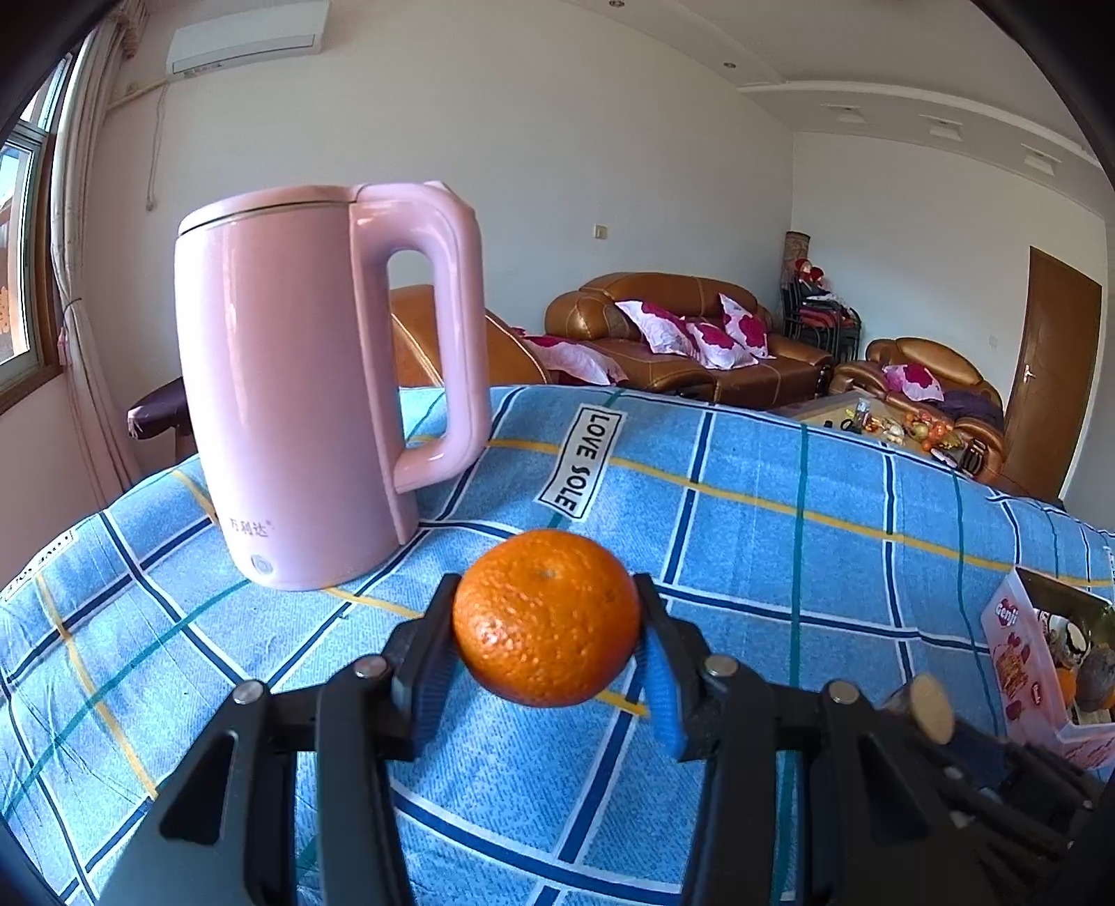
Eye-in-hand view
### Width of the orange at (548, 617) please. Answer in centimeters. Answer in a sentence.
Measured across, the orange at (548, 617) comes to 4.3 cm.

### How far back from the lens is the blue checked cloth (centimeters)? Answer in a sentence.
Judging by eye, the blue checked cloth is 23.2 cm from the camera.

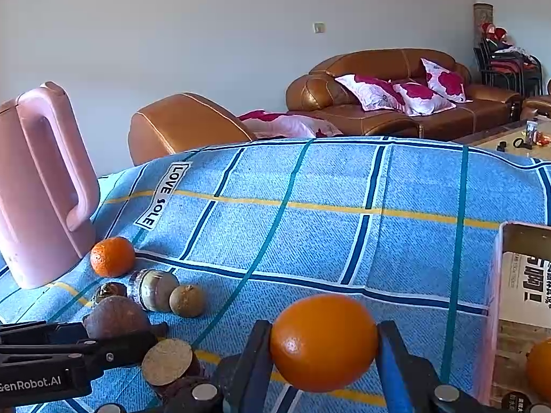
### How far back from the lens is the orange at (325, 335) (centimeters)? Answer in a sentence.
Judging by eye, the orange at (325, 335) is 10.3 cm from the camera.

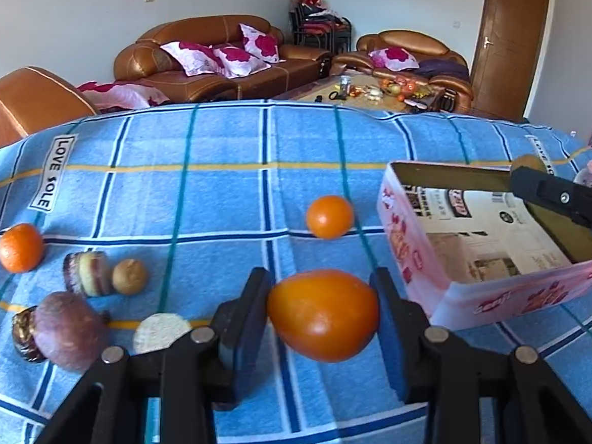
### How far back from the lens is the small orange fruit at (329, 215) (centimeters)? Answer in a sentence.
Judging by eye, the small orange fruit at (329, 215) is 24.2 cm from the camera.

